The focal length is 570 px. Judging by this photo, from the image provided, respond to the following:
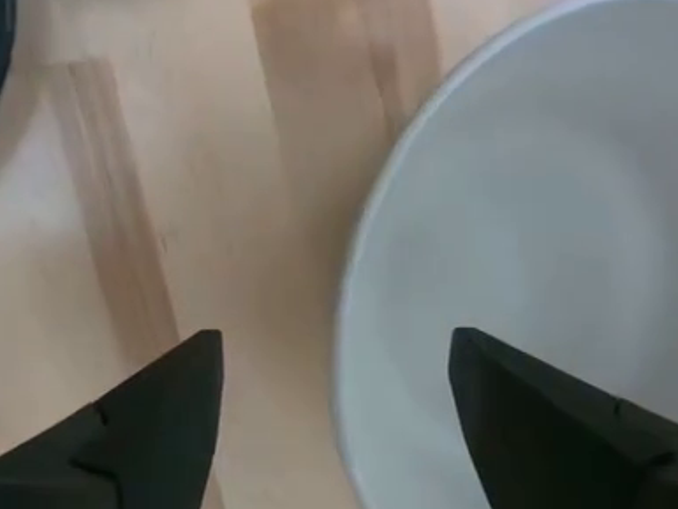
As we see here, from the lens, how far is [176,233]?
169 mm

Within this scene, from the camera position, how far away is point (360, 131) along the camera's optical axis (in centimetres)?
18.4

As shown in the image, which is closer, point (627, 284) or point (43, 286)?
point (43, 286)

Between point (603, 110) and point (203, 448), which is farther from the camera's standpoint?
point (603, 110)

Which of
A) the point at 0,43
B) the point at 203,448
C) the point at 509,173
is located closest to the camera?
the point at 203,448

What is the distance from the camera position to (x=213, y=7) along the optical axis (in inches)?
6.53

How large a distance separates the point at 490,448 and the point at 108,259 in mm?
119

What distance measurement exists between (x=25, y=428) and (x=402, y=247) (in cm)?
12.9

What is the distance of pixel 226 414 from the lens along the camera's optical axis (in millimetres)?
180

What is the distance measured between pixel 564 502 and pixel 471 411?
27mm

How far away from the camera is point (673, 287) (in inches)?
8.53

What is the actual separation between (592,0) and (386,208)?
0.260ft

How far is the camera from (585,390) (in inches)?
3.25

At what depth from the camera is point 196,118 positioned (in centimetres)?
16.7

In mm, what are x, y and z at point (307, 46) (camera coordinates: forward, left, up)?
(176, 10, 64)

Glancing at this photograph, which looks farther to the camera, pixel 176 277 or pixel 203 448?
pixel 176 277

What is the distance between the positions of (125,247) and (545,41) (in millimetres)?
130

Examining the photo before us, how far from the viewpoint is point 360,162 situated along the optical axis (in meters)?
0.185

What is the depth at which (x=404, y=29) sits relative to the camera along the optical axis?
0.185 metres

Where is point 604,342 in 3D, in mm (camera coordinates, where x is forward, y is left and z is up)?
(222, -99, -33)

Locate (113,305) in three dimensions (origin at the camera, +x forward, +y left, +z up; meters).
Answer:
(0.165, 0.067, -0.015)

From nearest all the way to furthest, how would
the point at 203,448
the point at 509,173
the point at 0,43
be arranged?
1. the point at 203,448
2. the point at 0,43
3. the point at 509,173

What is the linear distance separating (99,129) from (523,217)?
0.143 meters
